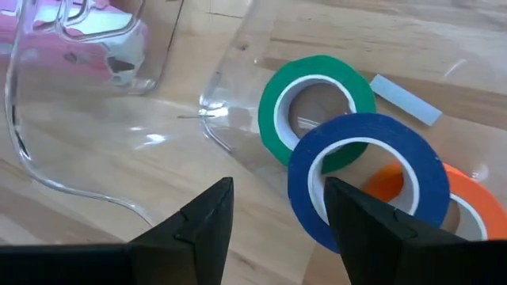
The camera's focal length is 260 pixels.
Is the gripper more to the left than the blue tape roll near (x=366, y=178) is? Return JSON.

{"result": true}

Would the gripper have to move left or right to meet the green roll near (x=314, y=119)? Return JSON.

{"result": "right"}

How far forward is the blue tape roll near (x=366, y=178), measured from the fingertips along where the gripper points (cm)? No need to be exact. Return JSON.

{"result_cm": 4}

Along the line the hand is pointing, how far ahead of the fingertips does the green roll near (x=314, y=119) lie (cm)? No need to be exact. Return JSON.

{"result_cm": 6}

